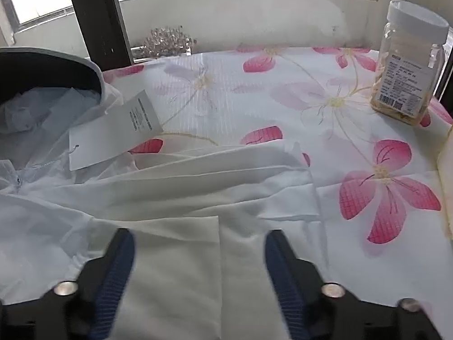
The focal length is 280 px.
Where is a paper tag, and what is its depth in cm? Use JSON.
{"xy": [128, 126], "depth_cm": 25.5}
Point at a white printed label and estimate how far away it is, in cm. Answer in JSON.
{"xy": [406, 81], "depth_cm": 19.9}
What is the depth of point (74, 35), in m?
1.58
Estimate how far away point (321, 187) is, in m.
0.20
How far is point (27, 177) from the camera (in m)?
0.25
